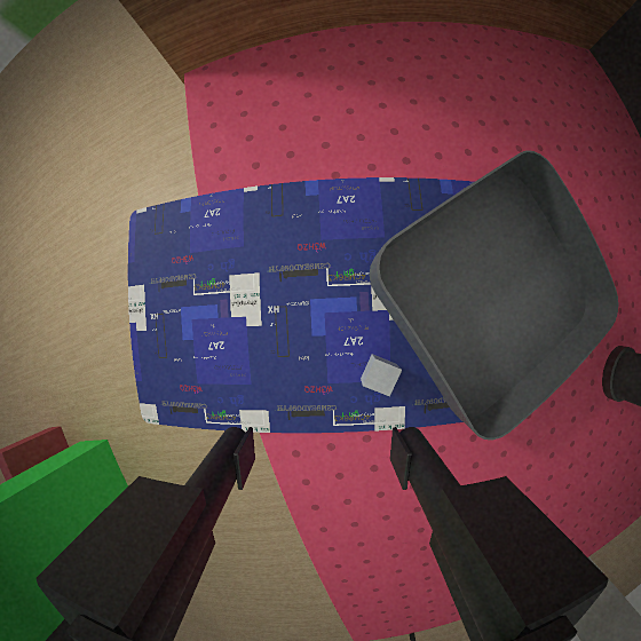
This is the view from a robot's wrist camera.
Give the depth of the bin located at (x=499, y=292) relative to the camera.
A) 32 centimeters
B) 160 centimeters
C) 93 centimeters
D) 54 centimeters
A

Tell me if the cube located at (x=380, y=374) is nearer to the camera than 20 centimeters.
A) No
B) Yes
A

What is the Euclidean distance between point (x=50, y=277) and the cube located at (x=380, y=374)?
A) 185 centimeters
B) 373 centimeters
C) 263 centimeters
D) 130 centimeters
A

From the camera, how far is point (x=279, y=564)?
A) 188 centimeters
B) 119 centimeters
B

More than 26 centimeters between the camera and point (x=387, y=359)?
A) Yes
B) No
A

